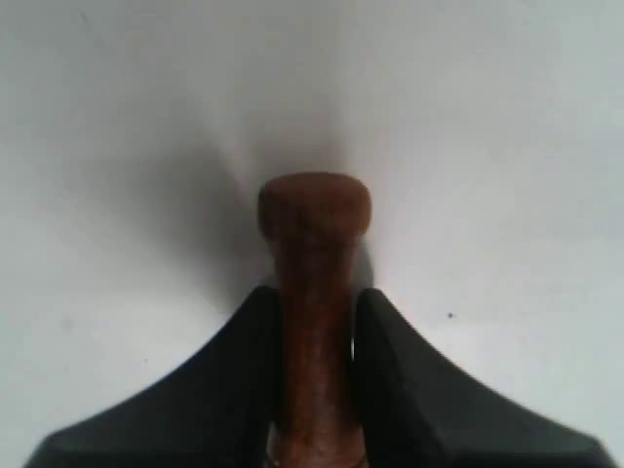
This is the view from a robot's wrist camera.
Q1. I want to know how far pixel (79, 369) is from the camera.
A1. About 11.5 centimeters from the camera.

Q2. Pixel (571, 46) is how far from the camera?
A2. Estimated at 10.4 centimeters.

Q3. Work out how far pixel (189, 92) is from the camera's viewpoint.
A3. About 9.9 centimeters.

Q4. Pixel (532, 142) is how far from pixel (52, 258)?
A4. It comes to 11.0 centimeters.

